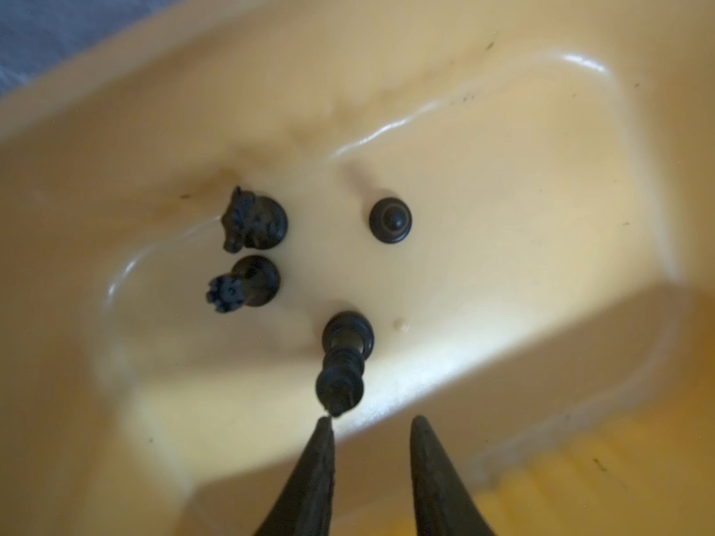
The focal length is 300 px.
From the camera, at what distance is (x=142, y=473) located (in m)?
0.123

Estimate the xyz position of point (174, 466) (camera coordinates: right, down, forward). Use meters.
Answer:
(-0.074, 0.076, 0.129)

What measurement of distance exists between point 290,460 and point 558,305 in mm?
125

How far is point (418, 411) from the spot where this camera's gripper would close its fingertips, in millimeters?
36

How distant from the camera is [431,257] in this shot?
0.114 metres

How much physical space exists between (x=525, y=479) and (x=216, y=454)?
0.125 meters

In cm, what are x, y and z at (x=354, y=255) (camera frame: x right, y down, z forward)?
(-0.1, -0.5, 11.5)

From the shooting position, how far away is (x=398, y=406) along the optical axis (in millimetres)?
123

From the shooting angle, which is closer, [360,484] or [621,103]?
[621,103]

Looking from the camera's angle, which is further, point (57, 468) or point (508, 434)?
point (508, 434)

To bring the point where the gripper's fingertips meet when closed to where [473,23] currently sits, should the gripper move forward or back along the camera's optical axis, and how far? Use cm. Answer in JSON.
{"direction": "back", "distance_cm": 1.8}

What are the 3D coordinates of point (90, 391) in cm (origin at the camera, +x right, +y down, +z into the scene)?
(-9.6, 4.2, 11.6)

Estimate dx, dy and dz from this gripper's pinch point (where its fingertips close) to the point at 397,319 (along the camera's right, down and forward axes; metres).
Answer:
(0.011, -0.030, 0.024)

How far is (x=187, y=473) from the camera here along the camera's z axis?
0.130m

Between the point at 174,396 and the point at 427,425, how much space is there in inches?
3.95

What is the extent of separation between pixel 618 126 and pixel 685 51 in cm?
2.4

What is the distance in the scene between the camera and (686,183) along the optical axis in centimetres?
10.0

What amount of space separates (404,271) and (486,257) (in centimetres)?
3.3

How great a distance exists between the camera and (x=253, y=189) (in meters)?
0.111

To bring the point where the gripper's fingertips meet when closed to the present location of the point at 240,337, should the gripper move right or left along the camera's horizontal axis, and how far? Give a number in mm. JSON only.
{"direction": "left", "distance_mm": 50}

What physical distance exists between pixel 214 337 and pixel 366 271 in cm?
6.3

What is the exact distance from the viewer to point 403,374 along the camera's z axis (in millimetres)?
122

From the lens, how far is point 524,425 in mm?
122

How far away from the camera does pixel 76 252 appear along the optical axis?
99 millimetres
